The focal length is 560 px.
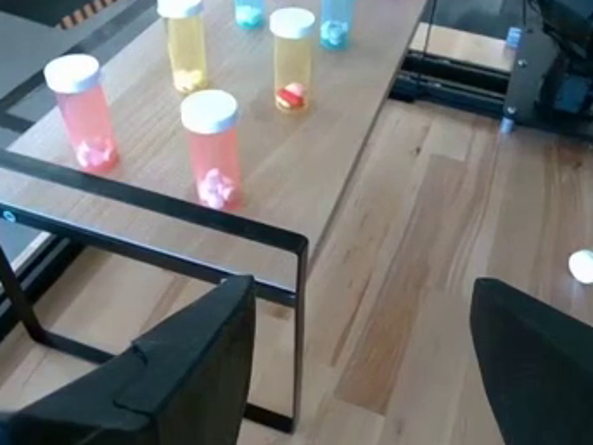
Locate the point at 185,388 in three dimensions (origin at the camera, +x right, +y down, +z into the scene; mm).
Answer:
(-13, 19, 66)

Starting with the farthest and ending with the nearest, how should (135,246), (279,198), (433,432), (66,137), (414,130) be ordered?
(414,130) → (433,432) → (66,137) → (279,198) → (135,246)

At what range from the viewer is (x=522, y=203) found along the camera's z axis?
0.52 meters

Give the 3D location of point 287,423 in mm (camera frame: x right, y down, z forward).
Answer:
(-5, 131, 371)

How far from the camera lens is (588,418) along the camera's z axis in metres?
0.07

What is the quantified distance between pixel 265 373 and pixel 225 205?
15.2cm

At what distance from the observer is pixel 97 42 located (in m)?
2.30

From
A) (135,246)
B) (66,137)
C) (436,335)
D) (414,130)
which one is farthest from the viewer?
(414,130)

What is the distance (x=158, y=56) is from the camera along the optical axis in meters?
0.41

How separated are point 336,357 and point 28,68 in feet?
7.07

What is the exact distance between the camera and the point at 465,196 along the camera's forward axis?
0.52 metres

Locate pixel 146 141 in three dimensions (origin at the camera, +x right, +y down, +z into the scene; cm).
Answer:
(-9.0, -4.9, 34.2)

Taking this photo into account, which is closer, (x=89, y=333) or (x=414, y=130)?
(x=89, y=333)

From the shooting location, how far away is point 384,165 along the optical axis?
553 mm

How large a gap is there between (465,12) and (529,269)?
7.097 ft

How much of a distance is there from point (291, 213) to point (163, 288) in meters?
0.19

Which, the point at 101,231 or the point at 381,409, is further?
the point at 381,409

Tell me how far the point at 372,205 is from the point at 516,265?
136mm

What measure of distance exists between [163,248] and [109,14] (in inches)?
98.09

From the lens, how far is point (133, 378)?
67 mm

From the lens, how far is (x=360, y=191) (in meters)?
0.53

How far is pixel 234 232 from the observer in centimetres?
24.8

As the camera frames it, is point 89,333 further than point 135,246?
Yes
